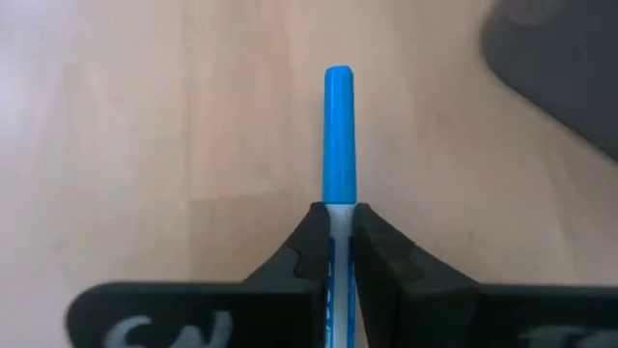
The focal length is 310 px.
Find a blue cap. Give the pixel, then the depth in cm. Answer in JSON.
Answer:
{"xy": [338, 126], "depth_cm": 10.6}

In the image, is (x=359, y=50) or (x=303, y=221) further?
(x=359, y=50)

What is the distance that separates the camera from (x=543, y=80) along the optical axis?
119mm

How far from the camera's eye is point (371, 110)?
0.430 feet

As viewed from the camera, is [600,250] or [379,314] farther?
[600,250]

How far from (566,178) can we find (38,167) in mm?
217

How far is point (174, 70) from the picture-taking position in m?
0.136

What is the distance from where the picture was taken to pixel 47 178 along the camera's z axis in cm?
12.8

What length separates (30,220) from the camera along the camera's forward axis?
0.408ft

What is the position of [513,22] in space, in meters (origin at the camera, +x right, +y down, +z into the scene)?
(0.084, -0.062, 0.126)

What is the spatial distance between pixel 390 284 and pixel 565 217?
10.2 centimetres

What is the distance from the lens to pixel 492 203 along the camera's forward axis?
12.2 centimetres

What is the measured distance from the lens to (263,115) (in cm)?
13.1

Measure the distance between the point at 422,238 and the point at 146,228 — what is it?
0.108 metres

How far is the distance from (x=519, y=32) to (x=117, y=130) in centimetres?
16.9

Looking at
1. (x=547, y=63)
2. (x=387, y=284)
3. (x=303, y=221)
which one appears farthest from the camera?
(x=547, y=63)

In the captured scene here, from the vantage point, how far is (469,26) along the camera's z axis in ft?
0.466

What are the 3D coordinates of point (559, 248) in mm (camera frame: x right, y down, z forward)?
(96, 29, 118)
